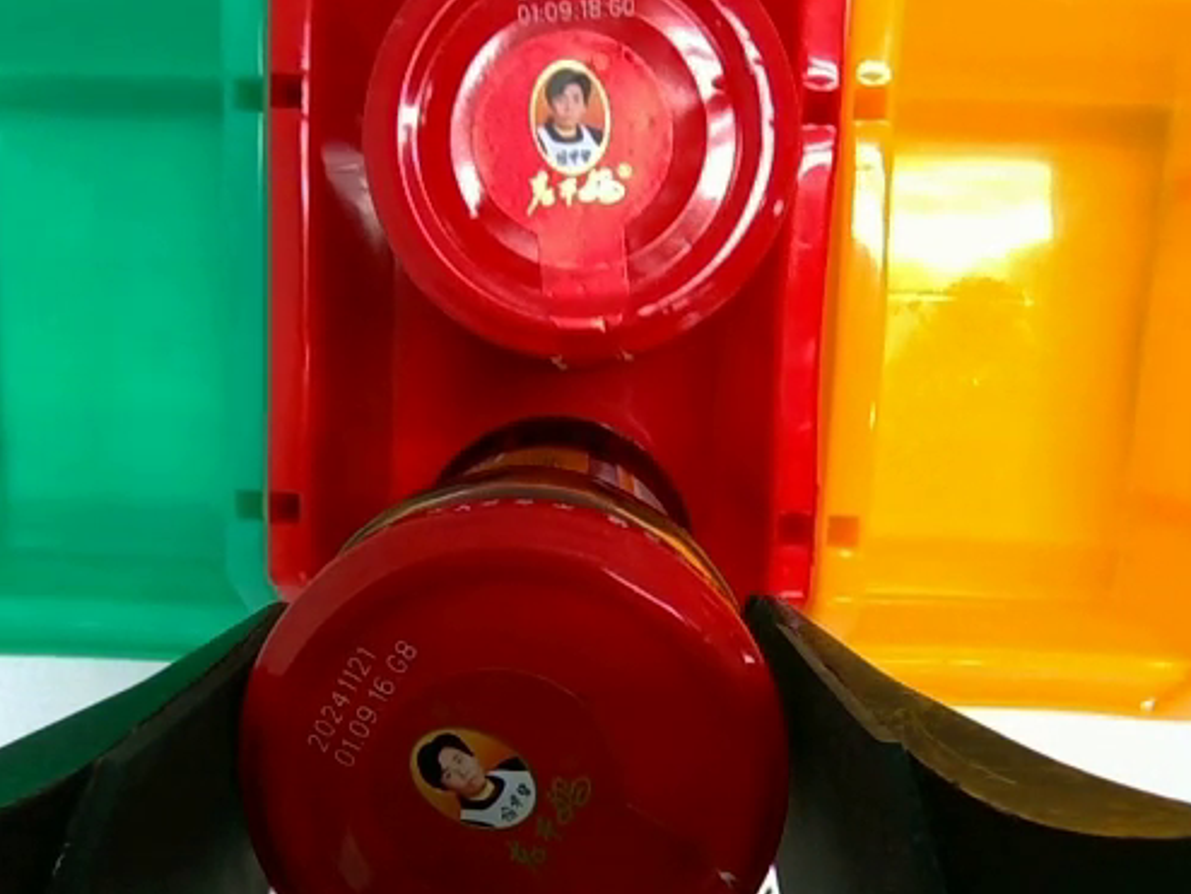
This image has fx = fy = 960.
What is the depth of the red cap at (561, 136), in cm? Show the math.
True span ≈ 6.5 cm
Edge pixels: (365, 136), (796, 136)
Apparent span = 796 - 365 = 431 px
Distance = focal length · true span / apparent span = 960 · 6.5 / 431 = 14.5 cm
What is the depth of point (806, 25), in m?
0.191
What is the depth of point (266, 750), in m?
0.107
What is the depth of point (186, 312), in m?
0.284
